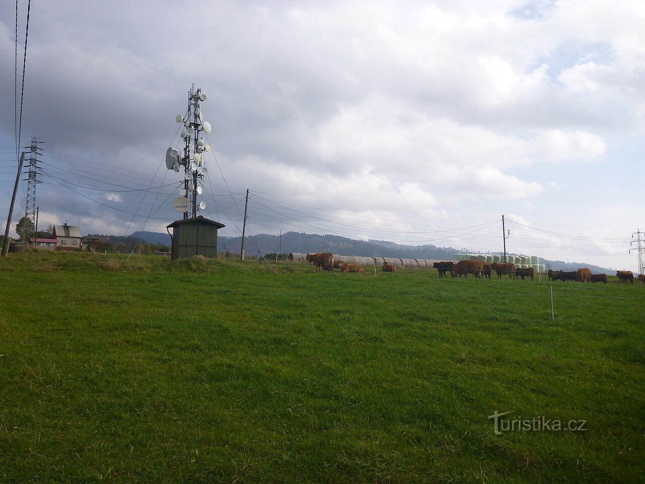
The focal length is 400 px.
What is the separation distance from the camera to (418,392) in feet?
21.7

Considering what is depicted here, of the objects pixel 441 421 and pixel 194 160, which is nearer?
pixel 441 421

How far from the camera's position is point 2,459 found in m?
4.79

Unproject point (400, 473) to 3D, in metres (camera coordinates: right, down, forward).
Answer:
(0.90, 2.66, 4.64)

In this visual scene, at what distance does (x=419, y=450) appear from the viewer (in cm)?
508

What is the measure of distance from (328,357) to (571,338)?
6.39 m

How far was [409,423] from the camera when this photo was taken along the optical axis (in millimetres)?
5719

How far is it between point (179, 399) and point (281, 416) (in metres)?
1.66

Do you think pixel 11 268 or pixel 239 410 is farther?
pixel 11 268

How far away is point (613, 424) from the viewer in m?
5.69

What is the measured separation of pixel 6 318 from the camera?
10.5 meters

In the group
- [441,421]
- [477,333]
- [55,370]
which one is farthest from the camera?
[477,333]

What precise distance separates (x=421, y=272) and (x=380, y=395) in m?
29.9

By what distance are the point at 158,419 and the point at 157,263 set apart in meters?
23.8

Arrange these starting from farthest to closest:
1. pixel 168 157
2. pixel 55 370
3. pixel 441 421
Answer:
pixel 168 157 → pixel 55 370 → pixel 441 421

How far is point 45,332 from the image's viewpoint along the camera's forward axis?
9469 mm

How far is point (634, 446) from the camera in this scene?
16.7ft

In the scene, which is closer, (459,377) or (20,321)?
(459,377)

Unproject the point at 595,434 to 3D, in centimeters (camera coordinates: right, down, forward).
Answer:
(366, 258, 540)

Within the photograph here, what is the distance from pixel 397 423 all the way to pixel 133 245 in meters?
78.7

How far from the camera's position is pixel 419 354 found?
28.0 ft

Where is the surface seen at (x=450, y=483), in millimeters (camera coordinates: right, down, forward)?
(1424, 2694, 4504)

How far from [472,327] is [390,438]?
21.7 feet
